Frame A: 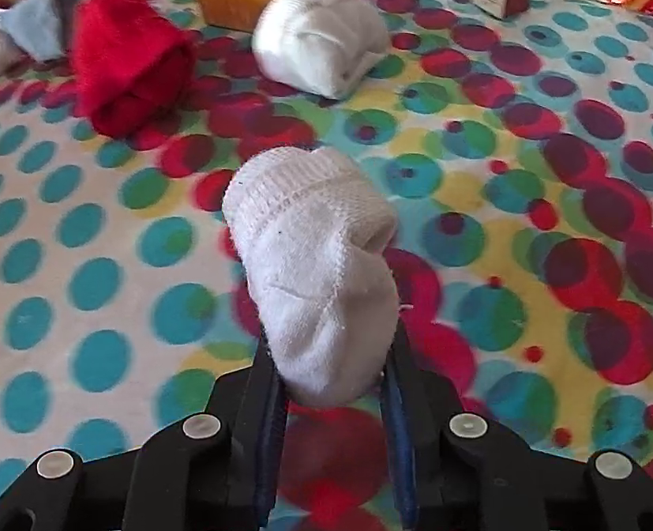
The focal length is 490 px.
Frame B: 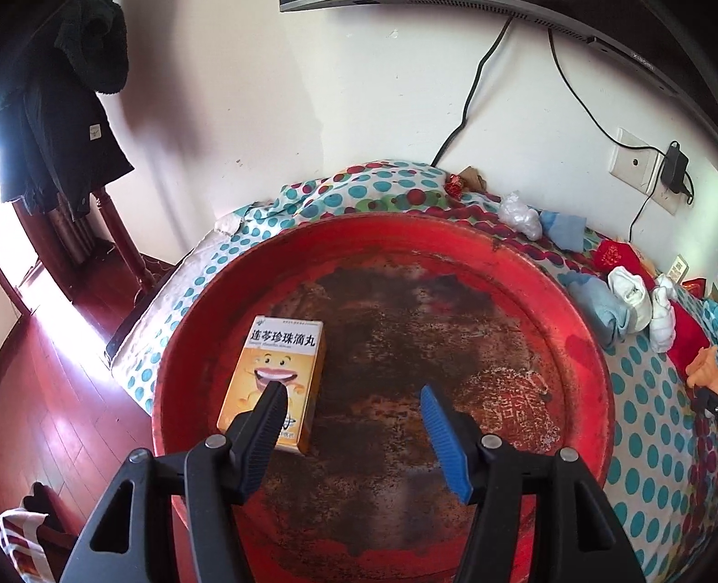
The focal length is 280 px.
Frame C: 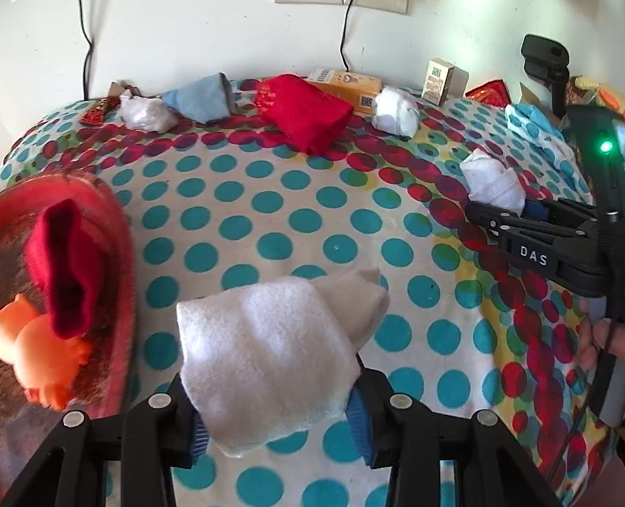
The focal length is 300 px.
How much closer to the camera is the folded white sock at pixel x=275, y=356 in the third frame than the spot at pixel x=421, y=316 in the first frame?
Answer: 0.076 m
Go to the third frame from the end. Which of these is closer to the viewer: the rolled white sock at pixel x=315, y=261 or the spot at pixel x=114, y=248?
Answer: the rolled white sock at pixel x=315, y=261
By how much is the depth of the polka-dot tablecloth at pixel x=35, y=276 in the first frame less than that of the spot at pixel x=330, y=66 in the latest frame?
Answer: 0.176 m
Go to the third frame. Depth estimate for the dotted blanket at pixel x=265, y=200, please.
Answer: 0.228 m
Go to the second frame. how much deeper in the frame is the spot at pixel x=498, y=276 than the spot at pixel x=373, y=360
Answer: 0.054 m
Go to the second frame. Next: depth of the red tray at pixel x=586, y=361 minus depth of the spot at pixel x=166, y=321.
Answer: -0.255 m
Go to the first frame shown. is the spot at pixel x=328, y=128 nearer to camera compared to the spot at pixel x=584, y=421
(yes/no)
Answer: no
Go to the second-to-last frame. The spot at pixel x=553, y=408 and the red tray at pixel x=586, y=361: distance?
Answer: 0.046 m
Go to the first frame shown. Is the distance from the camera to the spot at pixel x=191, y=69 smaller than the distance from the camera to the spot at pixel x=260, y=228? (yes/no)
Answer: no
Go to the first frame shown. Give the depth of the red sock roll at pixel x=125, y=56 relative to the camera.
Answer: 0.196 m
